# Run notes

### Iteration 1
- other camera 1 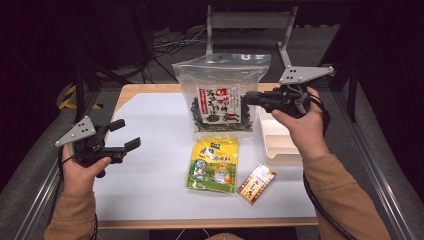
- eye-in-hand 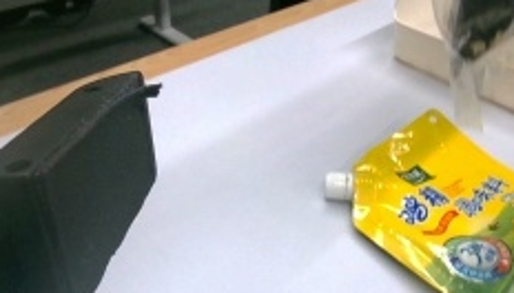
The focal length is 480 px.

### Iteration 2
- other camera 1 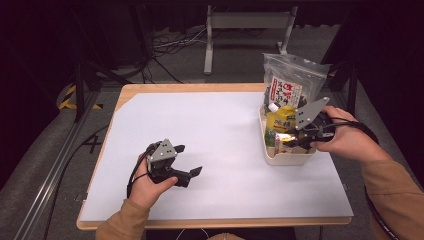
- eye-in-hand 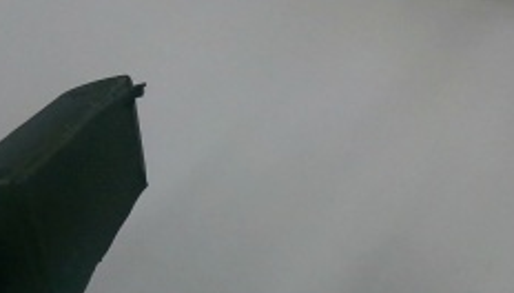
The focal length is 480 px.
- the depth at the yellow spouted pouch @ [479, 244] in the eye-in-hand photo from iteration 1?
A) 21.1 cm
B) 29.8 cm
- B) 29.8 cm
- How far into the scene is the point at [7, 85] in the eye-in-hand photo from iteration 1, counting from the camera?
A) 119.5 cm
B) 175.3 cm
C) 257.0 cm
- B) 175.3 cm
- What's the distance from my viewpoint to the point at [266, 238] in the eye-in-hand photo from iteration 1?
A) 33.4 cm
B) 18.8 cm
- A) 33.4 cm
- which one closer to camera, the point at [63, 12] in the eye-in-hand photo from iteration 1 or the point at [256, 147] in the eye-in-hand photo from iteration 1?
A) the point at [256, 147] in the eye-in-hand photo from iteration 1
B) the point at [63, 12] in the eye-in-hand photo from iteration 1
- A) the point at [256, 147] in the eye-in-hand photo from iteration 1
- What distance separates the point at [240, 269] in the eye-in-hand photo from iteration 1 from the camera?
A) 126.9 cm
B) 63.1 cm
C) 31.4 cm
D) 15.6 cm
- C) 31.4 cm
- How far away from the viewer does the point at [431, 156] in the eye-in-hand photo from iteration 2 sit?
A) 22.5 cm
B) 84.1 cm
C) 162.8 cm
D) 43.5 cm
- A) 22.5 cm
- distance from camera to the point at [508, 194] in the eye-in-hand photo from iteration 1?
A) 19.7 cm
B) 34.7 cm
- B) 34.7 cm
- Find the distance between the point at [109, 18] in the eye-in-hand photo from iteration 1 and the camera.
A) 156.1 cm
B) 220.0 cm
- B) 220.0 cm
